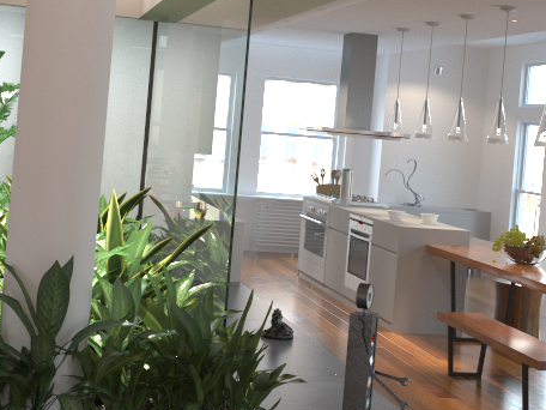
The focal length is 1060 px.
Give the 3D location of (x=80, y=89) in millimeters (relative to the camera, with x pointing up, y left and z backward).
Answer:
(421, 699, -3846)

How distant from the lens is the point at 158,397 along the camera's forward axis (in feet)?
13.2

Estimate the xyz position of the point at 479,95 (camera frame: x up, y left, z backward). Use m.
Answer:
(1.35, -2.55, -13.04)

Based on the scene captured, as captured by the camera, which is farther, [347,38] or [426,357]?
[347,38]

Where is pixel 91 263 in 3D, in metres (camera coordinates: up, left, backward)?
(-0.21, 0.68, -4.00)

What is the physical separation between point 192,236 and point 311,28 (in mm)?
5677

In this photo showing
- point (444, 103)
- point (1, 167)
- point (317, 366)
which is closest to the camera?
point (317, 366)

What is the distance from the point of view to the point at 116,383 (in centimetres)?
398

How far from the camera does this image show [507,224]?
1234cm

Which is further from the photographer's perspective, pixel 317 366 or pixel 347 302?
pixel 347 302

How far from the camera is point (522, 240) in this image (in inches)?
293

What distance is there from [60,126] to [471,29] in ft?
20.0

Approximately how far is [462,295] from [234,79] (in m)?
4.13

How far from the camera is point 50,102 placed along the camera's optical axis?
383 centimetres

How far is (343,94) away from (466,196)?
126 inches

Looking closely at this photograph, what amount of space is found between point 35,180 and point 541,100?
352 inches

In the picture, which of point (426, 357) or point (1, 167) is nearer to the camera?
point (426, 357)

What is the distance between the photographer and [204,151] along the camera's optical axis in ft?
18.5

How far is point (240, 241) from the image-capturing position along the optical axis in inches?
308

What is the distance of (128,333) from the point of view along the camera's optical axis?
430 centimetres

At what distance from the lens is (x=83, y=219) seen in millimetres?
3917

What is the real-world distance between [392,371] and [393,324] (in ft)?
4.56

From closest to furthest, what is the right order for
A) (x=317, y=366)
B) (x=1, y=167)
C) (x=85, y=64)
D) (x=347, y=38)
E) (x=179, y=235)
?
(x=85, y=64), (x=317, y=366), (x=179, y=235), (x=1, y=167), (x=347, y=38)
